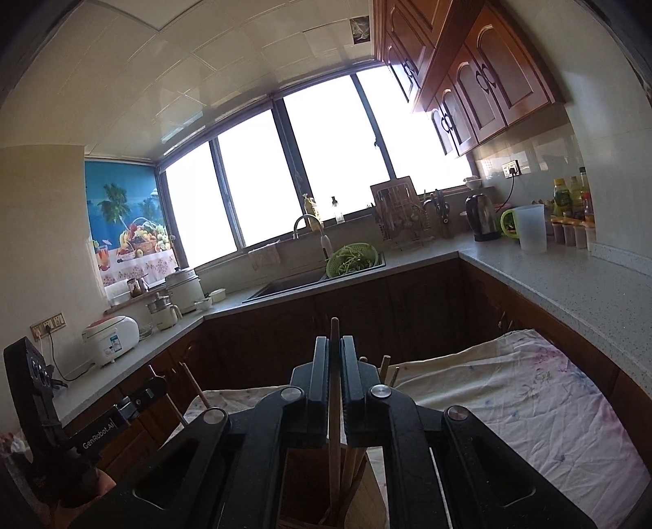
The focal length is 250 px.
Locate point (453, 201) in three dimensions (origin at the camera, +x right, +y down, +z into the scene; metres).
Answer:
(0.773, -0.492, 1.404)

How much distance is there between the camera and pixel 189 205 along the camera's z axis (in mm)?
2012

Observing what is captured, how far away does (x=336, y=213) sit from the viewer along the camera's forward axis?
1693 mm

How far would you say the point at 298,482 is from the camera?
6.44 inches

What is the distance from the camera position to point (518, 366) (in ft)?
1.06

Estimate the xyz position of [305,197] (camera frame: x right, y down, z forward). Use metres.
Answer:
(-0.177, -0.562, 1.657)

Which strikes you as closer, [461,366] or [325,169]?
[461,366]

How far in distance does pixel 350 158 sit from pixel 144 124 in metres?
1.66

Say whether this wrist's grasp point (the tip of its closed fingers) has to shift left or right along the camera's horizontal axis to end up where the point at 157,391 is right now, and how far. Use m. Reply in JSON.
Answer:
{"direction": "left", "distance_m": 0.157}

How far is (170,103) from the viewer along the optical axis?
45.90 inches

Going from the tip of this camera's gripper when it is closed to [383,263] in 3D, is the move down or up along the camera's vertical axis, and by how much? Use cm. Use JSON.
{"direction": "up", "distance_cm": 11.9}

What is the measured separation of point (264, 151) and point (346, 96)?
0.81 meters

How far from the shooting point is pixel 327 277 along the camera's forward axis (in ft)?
4.63

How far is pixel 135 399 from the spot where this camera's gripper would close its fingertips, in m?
0.17

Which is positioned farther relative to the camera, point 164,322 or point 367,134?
point 367,134

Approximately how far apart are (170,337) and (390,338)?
1.12m

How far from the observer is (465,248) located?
1.02 meters

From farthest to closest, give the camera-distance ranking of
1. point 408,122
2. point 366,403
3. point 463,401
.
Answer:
point 408,122 > point 463,401 > point 366,403

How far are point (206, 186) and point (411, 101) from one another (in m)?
1.81

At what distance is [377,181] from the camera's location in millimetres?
1715

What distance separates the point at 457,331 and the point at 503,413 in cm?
94.7

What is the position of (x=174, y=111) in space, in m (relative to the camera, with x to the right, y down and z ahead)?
(-1.190, -1.272, 1.300)

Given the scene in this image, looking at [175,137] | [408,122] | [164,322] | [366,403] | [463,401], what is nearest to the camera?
[366,403]

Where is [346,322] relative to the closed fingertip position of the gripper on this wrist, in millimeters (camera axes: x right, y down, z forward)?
(75, 172, 1082)

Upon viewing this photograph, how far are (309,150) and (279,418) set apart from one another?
6.516 ft

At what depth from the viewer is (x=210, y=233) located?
80.47 inches
